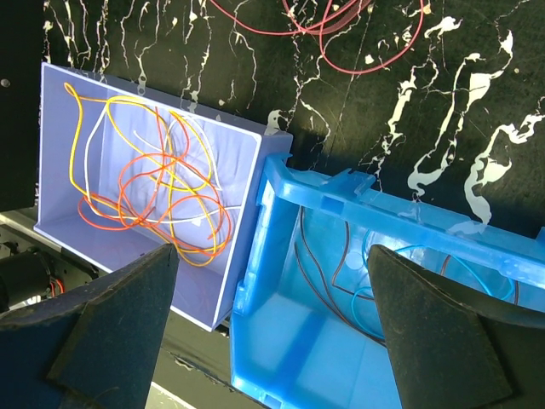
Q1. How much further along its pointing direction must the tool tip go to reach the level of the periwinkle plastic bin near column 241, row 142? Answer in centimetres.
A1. about 16.3 cm

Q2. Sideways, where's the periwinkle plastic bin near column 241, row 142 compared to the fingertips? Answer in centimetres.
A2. left 2.9 cm

